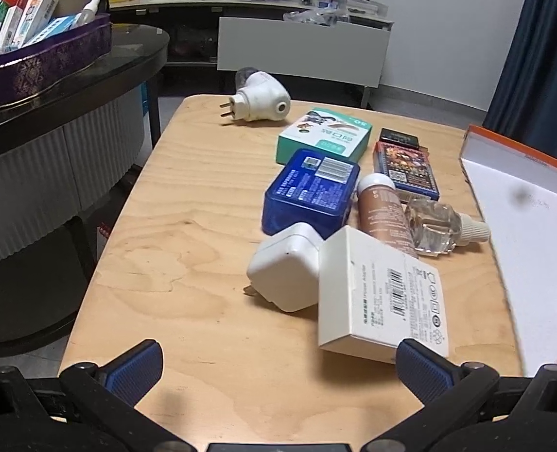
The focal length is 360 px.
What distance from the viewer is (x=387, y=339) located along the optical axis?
0.155 meters

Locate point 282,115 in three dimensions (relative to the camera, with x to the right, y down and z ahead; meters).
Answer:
(0.004, -0.129, 0.408)

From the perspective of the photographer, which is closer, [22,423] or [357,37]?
[22,423]

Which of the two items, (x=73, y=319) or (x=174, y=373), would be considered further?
(x=73, y=319)

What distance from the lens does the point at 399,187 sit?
31.4 cm

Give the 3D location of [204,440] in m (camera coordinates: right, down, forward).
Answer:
(-0.036, 0.102, 0.150)

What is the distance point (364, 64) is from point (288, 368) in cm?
126.9

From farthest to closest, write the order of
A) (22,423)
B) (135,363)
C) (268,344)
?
(268,344) → (135,363) → (22,423)

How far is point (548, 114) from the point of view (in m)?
1.185

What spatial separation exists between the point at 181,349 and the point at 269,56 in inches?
48.00

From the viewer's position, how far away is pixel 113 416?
66 millimetres

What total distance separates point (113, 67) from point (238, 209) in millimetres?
286

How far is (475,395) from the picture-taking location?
0.072 m

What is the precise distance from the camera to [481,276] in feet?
0.855

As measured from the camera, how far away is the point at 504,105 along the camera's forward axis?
4.864 ft

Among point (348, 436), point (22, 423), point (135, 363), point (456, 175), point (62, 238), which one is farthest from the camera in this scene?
point (62, 238)

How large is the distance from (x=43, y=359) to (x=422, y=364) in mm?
664

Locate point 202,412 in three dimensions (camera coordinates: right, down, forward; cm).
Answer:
(-3.8, 9.3, 16.1)

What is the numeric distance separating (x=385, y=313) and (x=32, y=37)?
0.605 meters

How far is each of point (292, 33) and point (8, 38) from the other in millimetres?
960

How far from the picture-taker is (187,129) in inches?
15.44

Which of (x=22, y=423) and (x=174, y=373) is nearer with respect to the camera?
(x=22, y=423)

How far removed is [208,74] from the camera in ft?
5.260
